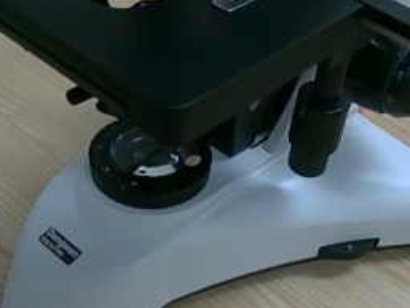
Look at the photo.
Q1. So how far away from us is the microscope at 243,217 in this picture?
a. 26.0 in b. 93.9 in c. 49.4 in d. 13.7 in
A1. d

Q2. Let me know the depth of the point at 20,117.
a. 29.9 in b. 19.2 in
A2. b

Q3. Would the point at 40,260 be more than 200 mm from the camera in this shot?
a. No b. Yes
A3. b

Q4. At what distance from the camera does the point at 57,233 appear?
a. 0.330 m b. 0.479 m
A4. a

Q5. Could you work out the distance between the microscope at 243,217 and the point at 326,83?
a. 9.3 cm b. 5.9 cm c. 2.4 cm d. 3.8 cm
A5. a

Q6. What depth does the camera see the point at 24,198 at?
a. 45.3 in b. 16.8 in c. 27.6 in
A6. b

